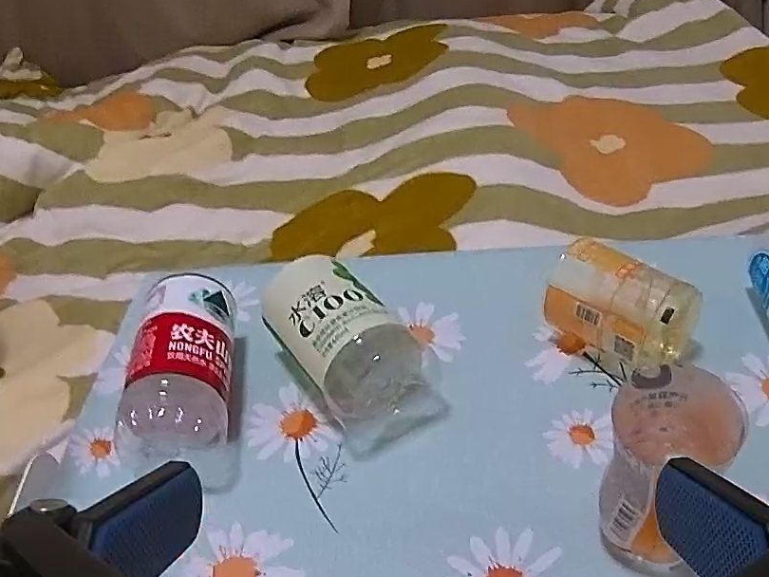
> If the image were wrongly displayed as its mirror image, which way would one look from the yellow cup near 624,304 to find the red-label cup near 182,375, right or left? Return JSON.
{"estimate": "right"}
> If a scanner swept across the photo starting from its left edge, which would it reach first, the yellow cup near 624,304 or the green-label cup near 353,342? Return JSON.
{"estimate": "the green-label cup"}
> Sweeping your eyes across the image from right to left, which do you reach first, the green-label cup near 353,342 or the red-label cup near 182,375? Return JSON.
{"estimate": "the green-label cup"}
